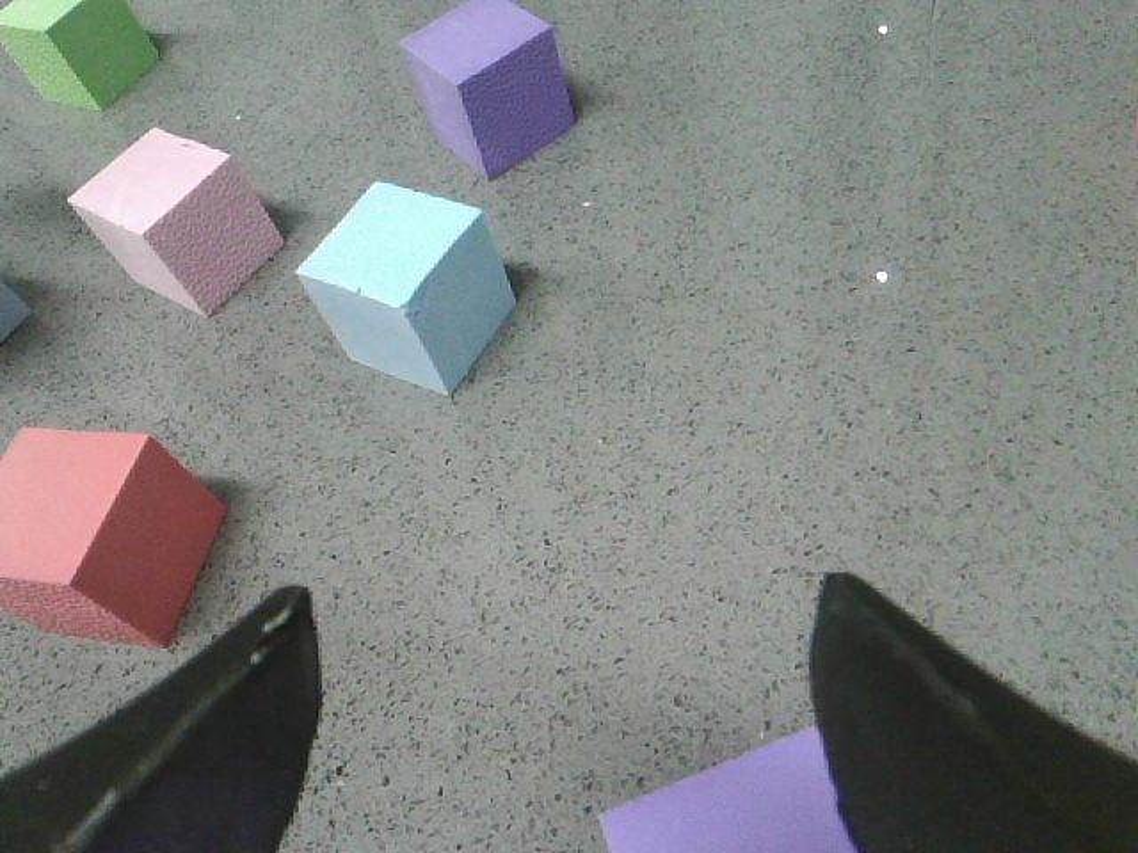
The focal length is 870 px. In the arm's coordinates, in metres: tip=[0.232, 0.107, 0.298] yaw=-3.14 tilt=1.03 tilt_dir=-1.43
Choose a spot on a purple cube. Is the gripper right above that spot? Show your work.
Purple cube: pixel (484, 63)
Going straight down, the gripper lands at: (711, 846)
Error right in the image ≈ -0.069 m
Error up in the image ≈ 0.349 m
Image right, in the arm's axes = (cos(yaw), sin(yaw)) = (cos(-3.14), sin(-3.14)) = (-1.000, -0.002)
Image up, in the arm's axes = (-sin(yaw), cos(yaw)) = (0.002, -1.000)
Move = error right × image right + error up × image up = -0.069 × (-1.000, -0.002) + 0.349 × (0.002, -1.000) = (0.070, -0.349) m
Goal = tip + move = (0.232, 0.107) + (0.070, -0.349) = (0.302, -0.242) m
Length of the move = √(0.070² + (-0.349)²) = 0.356 m
Lined up (within 0.02 m)? 0.356 ≥ 0.02, so no
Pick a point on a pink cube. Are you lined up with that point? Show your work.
Pink cube: pixel (175, 212)
Going straight down, the gripper lands at: (711, 846)
Error right in the image ≈ -0.217 m
Error up in the image ≈ 0.278 m
Image right, in the arm's axes = (cos(yaw), sin(yaw)) = (cos(-3.14), sin(-3.14)) = (-1.000, -0.002)
Image up, in the arm's axes = (-sin(yaw), cos(yaw)) = (0.002, -1.000)
Move = error right × image right + error up × image up = -0.217 × (-1.000, -0.002) + 0.278 × (0.002, -1.000) = (0.218, -0.278) m
Goal = tip + move = (0.232, 0.107) + (0.218, -0.278) = (0.450, -0.171) m
Length of the move = √(0.218² + (-0.278)²) = 0.353 m
Lined up (within 0.02 m)? 0.353 ≥ 0.02, so no
